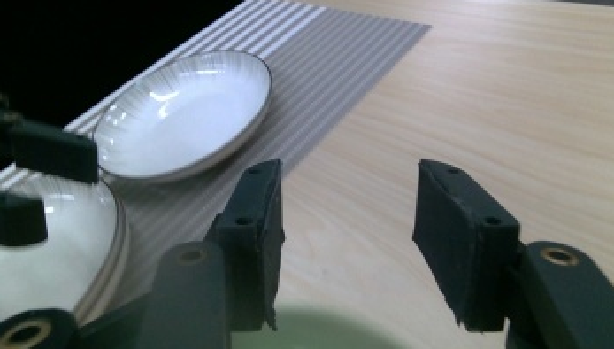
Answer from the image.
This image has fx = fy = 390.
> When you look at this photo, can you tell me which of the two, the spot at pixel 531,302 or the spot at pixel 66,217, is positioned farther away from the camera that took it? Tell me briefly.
My answer is the spot at pixel 66,217.
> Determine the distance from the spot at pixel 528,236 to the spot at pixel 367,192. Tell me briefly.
Somewhere around 10.8cm.
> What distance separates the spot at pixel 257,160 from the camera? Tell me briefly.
Approximately 33.7cm.
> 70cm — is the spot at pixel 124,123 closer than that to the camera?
Yes.
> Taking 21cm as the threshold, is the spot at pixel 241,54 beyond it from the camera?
Yes.
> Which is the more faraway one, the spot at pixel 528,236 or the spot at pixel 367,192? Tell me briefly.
The spot at pixel 367,192.
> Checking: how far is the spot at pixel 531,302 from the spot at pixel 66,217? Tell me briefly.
About 35.6cm, straight-line.
